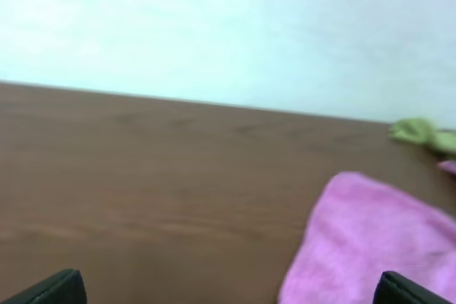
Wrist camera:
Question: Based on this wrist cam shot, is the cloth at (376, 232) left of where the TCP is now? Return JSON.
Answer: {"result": false}

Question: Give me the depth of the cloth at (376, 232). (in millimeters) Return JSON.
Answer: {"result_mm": 395}

